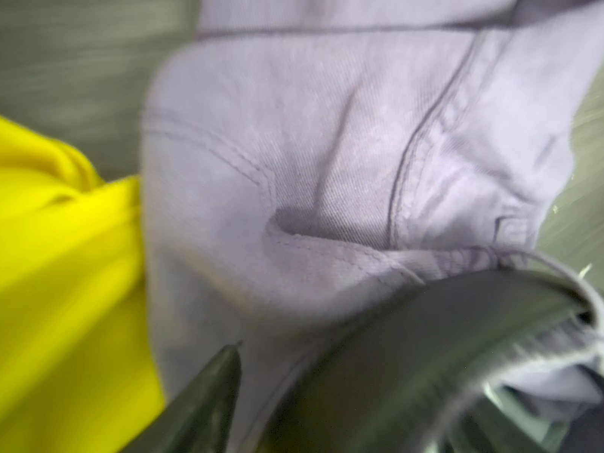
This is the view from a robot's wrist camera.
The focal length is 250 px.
Operator: Depth estimate for the surface at (489, 189), please. (in inches) Number only.
Robot: 4.6
Operator: Depth estimate for the black belt located at (426, 344), please. (in inches) Number only.
Robot: 2.7
Operator: Depth estimate for the surface at (376, 196), please. (in inches) Number only.
Robot: 4.2
Operator: Depth estimate for the surface at (415, 38), please. (in inches) Number only.
Robot: 3.8
Operator: Depth estimate for the surface at (370, 145), please. (in inches) Number only.
Robot: 4.1
Operator: Depth estimate for the surface at (138, 53), please. (in inches) Number only.
Robot: 5.5
Operator: Calculate the distance from the surface at (190, 433) to the black belt located at (426, 344). (in inches) Number only.
Robot: 2.7
